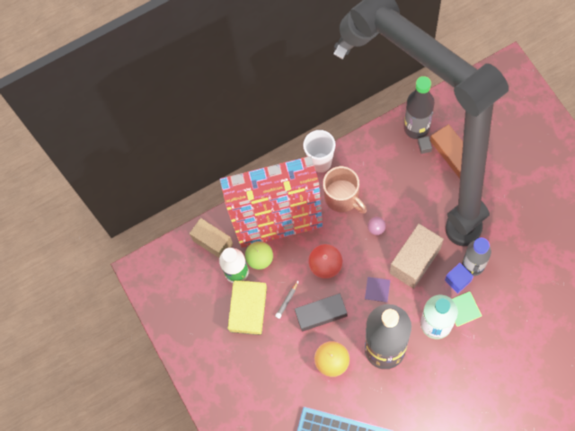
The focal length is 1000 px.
**What's the depth of the tile at pixel (377, 289) in this frame?
A) 1.1 metres B) 2.2 metres**
B

**Between the cup at pixel (320, 149) and the point at (454, 70), which is further from where the shot was taken?
A) the point at (454, 70) B) the cup at pixel (320, 149)**
B

**How far is it from the cup at pixel (320, 149) over to the tile at pixel (377, 289)?
A) 0.3 metres B) 0.2 metres C) 0.6 metres**
A

**What's the depth of the ball at pixel (376, 225) in this frame?
A) 0.2 metres B) 1.1 metres C) 0.5 metres D) 2.2 metres**
D

**From where the camera sits, does the bottle at pixel (234, 265) lie nearer than the point at (338, 127)?
A) Yes B) No**
A

**Check whether the distance from the camera to the point at (264, 318) exceeds 3 metres.
A) Yes B) No**
B

**I'd like to know the distance between the bottle at pixel (234, 265) and the ball at pixel (376, 225).
A) 0.2 metres B) 0.3 metres C) 0.6 metres D) 0.1 metres**
B

